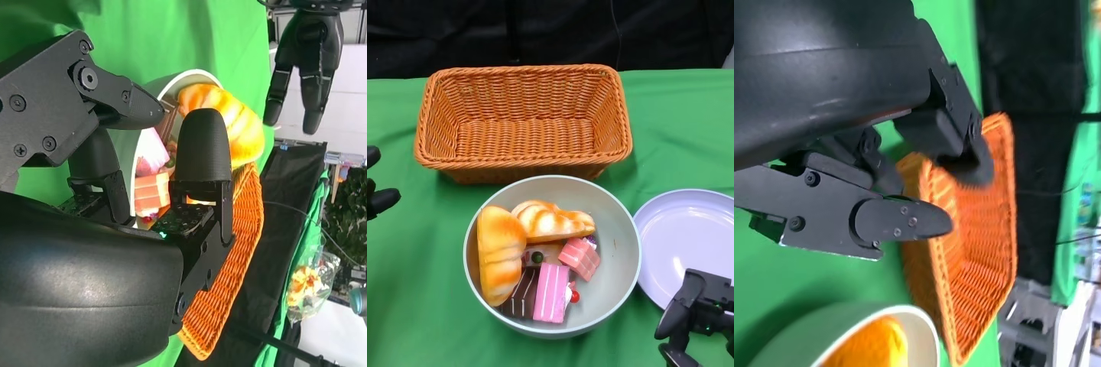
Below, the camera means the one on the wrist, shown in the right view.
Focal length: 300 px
> Compute the depth of the orange basket at (982, 260) in camera coordinates.
19.3 in
> Taking 10 in as the threshold, is the bowl at (848, 325) beyond it from the camera? Reply YES or NO.
NO
> Check: point (1085, 260) nearer than 23 in to camera? Reply YES or NO.
NO
